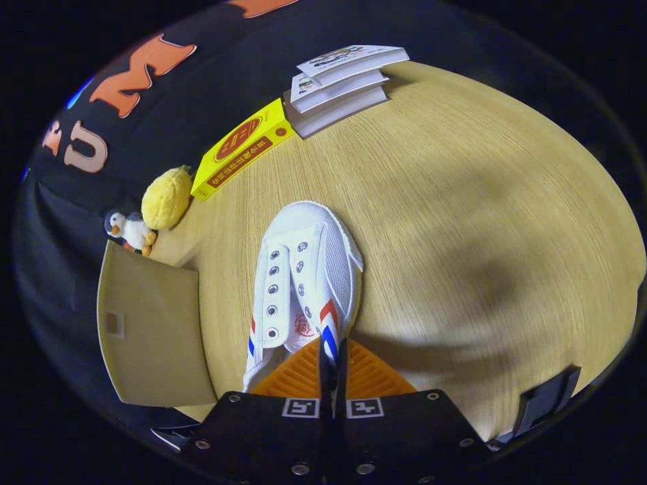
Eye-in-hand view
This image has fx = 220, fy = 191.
Query: ok so the spot at x=491, y=371 and the counter @ x=467, y=203, which one is further away from the camera in this shot
Tell me briefly.
Result: The counter @ x=467, y=203 is the more distant one.
Query: ok so the yellow box @ x=242, y=147 and the yellow plush ball @ x=167, y=198, which one is further away from the camera in this shot
Tell me briefly.
Result: The yellow plush ball is the more distant one.
Query: ok so the beige panel @ x=153, y=329 and the white shoe @ x=303, y=283, which one is further away from the camera in this shot
Tell me briefly.
Result: The beige panel is the more distant one.
Query: ok so the spot at x=173, y=279 and the spot at x=389, y=292, which one is further away from the camera in this shot
Tell me briefly.
Result: The spot at x=173, y=279 is the more distant one.
Query: ok so the spot at x=439, y=219 and the spot at x=170, y=181, which one is further away from the camera in this shot
Tell me briefly.
Result: The spot at x=170, y=181 is the more distant one.
Query: In this picture, how far from the camera is the spot at x=435, y=230? Tell me briefly.
Result: Close to 16.1 centimetres.
Query: How far off is the spot at x=389, y=333 from whoever took this picture? Tell me briefly.
Result: 14.6 centimetres.
